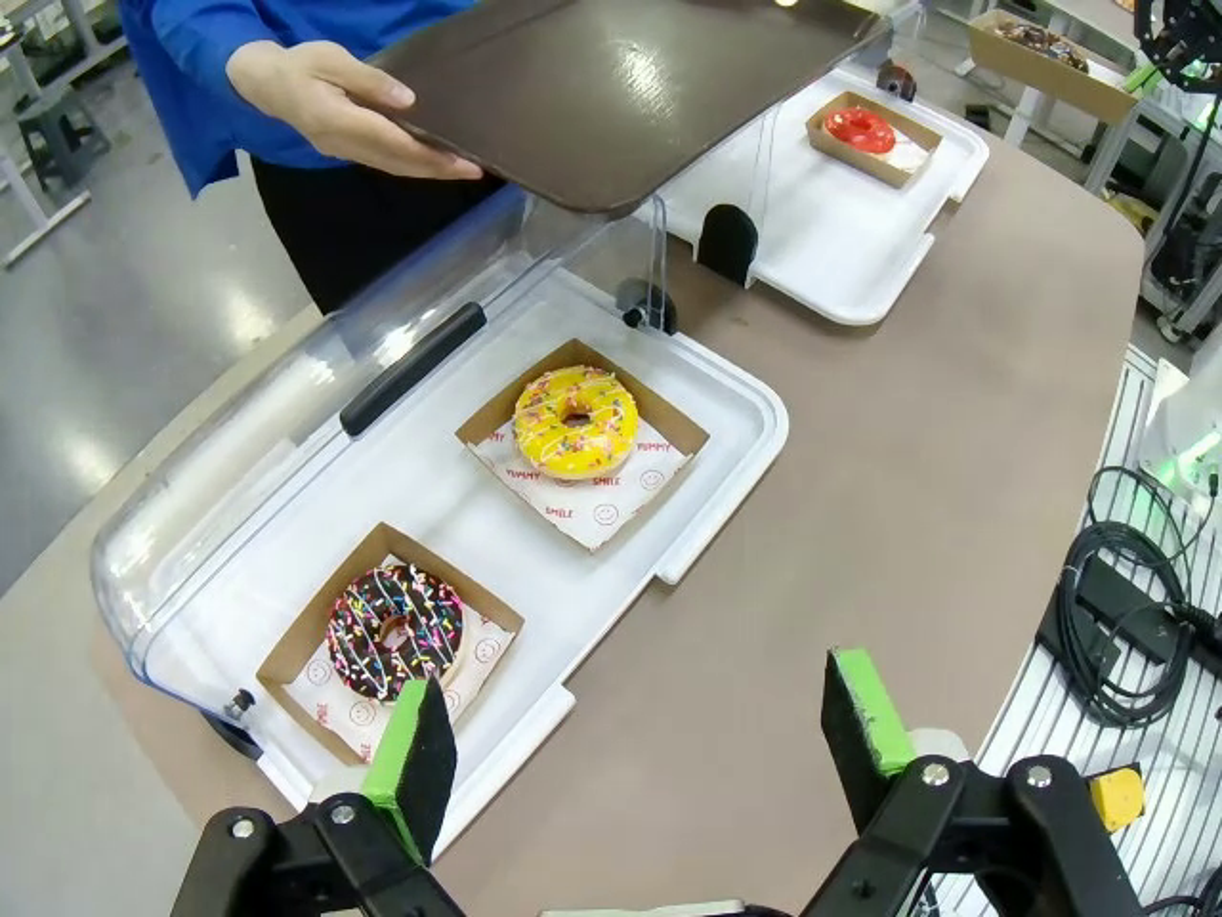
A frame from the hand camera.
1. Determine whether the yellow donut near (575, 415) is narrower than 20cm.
yep
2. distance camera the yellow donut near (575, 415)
about 51.7cm
